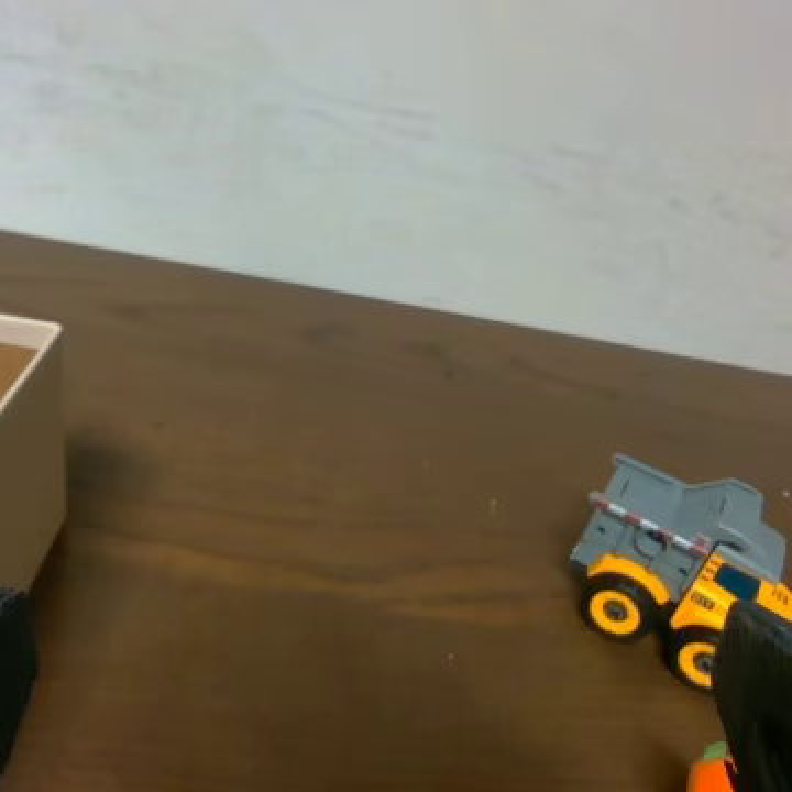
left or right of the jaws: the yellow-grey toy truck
right
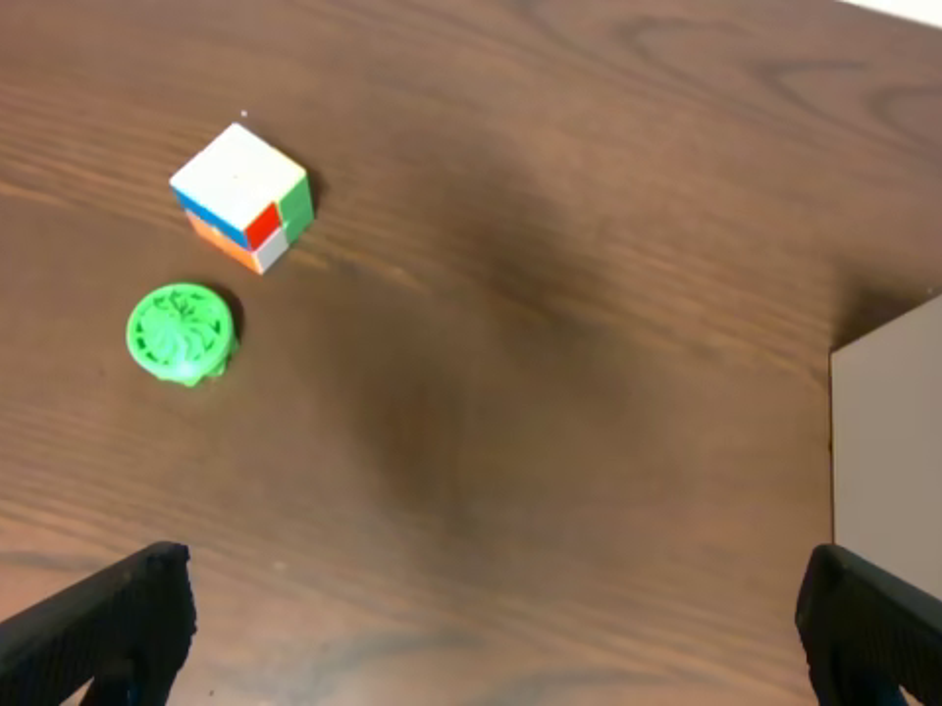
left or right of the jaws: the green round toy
left
